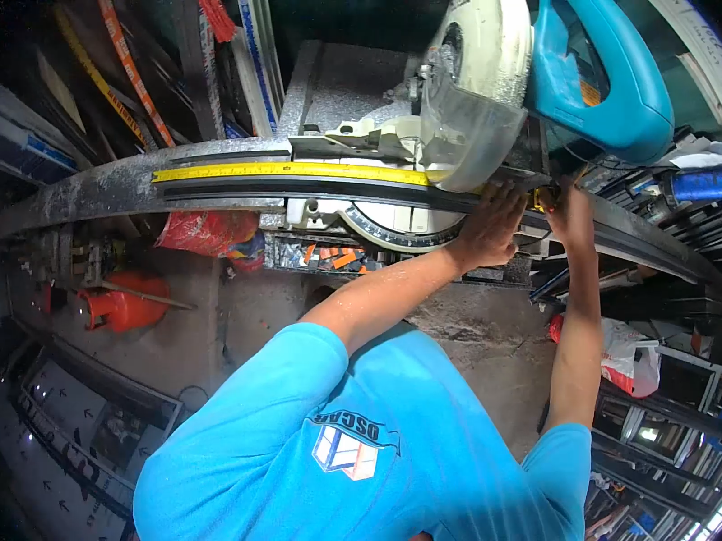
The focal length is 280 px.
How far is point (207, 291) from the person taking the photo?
131.0 cm

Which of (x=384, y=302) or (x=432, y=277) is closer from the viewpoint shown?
(x=384, y=302)

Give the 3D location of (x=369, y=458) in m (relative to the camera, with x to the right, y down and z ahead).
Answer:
(0.005, 0.142, 0.175)

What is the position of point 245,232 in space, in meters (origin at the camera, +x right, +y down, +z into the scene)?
(-0.443, -0.152, 0.995)

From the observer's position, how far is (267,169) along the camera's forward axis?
1.429ft

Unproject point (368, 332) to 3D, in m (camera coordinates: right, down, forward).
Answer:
(0.008, 0.074, 0.326)

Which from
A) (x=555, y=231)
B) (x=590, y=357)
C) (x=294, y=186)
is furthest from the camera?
(x=294, y=186)

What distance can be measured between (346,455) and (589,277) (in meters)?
0.397

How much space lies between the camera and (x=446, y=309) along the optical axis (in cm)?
139.2

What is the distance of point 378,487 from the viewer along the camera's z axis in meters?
0.153

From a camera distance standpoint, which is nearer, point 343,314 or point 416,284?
point 343,314

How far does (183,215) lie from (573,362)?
102.7 centimetres

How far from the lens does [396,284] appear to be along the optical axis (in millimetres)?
336

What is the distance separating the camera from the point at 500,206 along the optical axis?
431 millimetres

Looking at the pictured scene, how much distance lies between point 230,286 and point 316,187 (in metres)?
1.098

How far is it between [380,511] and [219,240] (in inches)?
37.40

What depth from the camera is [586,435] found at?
0.715ft

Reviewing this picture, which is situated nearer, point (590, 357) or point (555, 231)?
point (590, 357)

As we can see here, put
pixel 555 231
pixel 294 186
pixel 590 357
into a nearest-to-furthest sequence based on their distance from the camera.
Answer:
pixel 590 357 → pixel 555 231 → pixel 294 186

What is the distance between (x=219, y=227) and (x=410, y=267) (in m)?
0.774

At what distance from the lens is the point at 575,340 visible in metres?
0.304

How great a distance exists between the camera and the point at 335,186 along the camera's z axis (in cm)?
46.5

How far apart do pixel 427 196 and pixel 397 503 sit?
0.456 m
